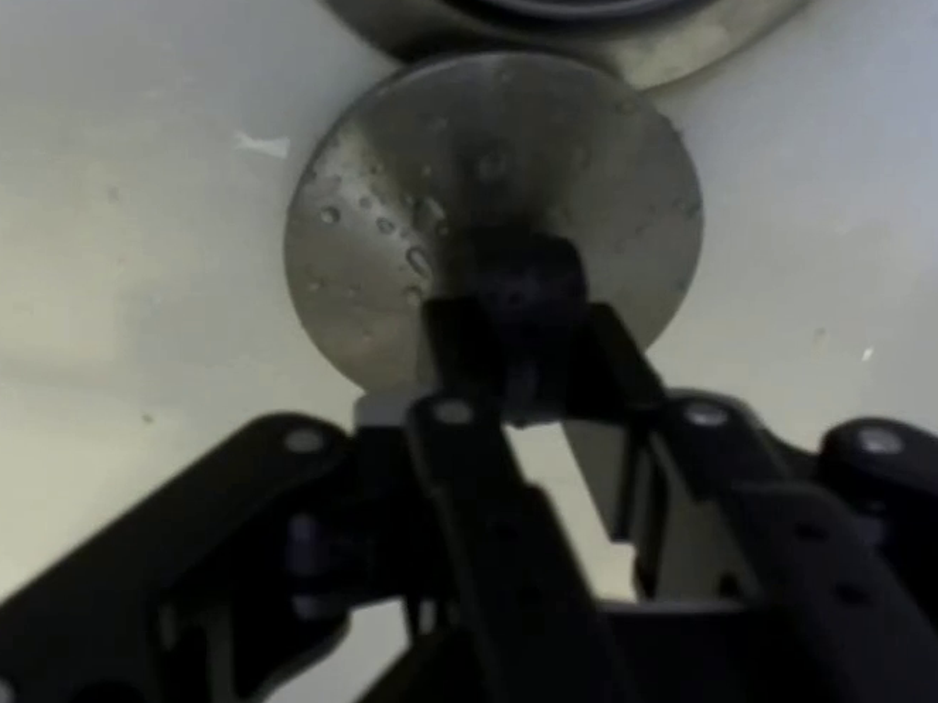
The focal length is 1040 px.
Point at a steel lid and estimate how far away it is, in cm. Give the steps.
Position in the image: (474, 142)
Opposite edges: (284, 252), (697, 174)
Span in pixels = √((697 - 284)² + (252 - 174)²) = 420 px
Physical span ≈ 7.5 cm
Distance from the camera = focal length · physical span / span in pixels = 1040 · 7.5 / 420 = 18.6 cm
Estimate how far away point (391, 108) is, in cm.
17.4
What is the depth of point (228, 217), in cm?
19.5
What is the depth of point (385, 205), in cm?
18.4
